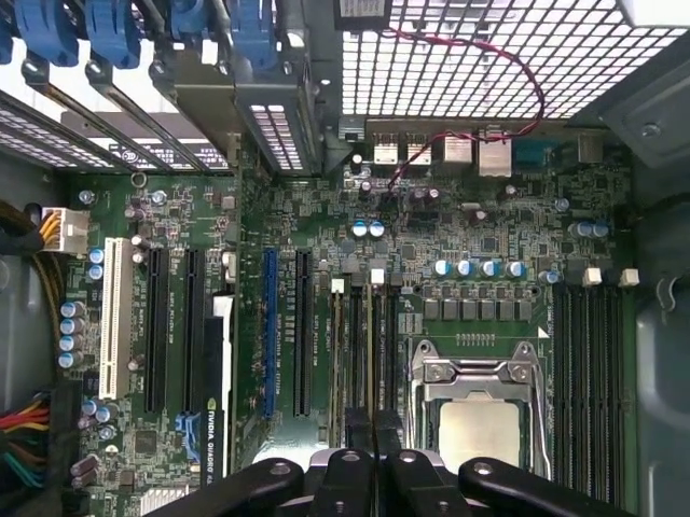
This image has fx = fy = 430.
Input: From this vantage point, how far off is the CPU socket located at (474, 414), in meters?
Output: It's 0.229 m away.
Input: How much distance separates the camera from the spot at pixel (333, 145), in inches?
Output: The spot at pixel (333, 145) sits about 9.4 in away.
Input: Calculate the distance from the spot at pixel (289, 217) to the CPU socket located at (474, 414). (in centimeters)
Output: Somewhere around 14.8 cm.
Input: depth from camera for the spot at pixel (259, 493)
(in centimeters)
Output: Maybe 9.8 cm.
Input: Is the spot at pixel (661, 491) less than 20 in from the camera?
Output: yep
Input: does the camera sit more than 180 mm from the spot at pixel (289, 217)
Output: yep
